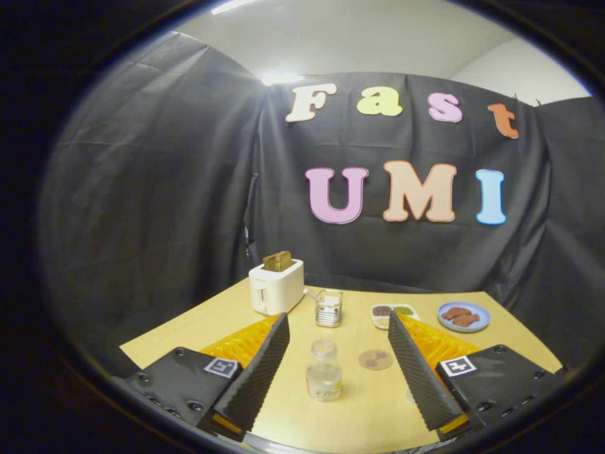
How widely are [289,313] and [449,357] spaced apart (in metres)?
0.62

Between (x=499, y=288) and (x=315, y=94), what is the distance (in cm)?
162.0

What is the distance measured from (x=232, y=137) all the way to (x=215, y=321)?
924 millimetres

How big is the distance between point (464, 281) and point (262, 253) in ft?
3.43

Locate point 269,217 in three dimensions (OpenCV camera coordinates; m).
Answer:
(-0.171, -0.054, 1.054)

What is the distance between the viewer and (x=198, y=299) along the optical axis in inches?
31.64

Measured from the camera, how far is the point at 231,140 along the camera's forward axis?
0.92m

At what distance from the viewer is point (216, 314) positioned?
1.912 ft

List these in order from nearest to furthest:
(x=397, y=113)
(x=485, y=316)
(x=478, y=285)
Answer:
(x=485, y=316)
(x=478, y=285)
(x=397, y=113)

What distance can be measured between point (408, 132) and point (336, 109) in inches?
16.41

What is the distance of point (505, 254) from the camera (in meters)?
0.65

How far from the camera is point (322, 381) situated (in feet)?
0.73

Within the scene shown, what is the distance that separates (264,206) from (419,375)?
3.404 ft

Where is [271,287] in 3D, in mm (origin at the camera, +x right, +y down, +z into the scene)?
(-93, 195, 564)

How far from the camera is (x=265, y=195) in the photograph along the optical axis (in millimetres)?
1047

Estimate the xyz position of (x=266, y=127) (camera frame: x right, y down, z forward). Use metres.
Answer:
(-0.233, -0.637, 1.039)

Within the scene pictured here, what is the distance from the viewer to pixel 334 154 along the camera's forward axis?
0.96 meters

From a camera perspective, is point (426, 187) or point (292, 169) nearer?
point (426, 187)

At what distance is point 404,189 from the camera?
0.84 metres

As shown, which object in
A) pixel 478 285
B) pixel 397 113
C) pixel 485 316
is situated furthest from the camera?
pixel 397 113

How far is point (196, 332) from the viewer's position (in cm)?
46.6

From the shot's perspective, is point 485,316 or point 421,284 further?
point 421,284

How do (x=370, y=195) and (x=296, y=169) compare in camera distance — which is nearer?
(x=370, y=195)
